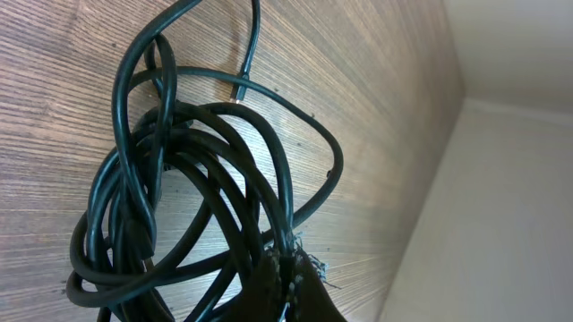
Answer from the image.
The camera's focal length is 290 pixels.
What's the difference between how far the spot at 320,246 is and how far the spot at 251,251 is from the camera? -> ~334 mm
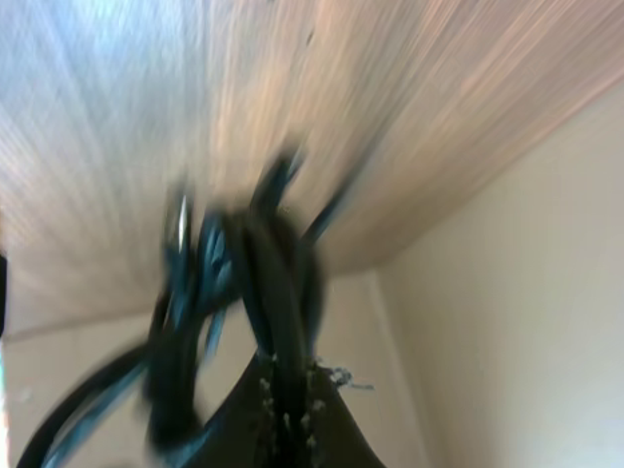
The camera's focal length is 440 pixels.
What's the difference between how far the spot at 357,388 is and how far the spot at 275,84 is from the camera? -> ~621 mm
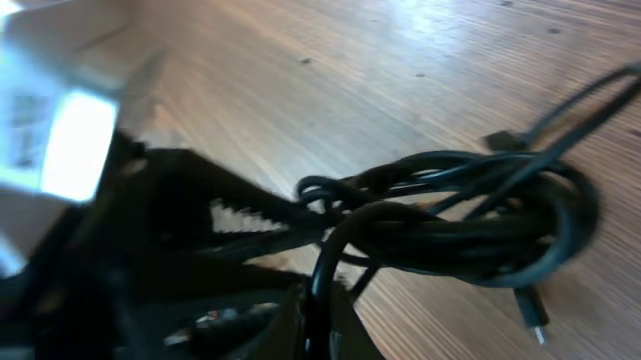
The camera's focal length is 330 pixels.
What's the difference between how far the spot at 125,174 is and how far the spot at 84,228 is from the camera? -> ~25 mm
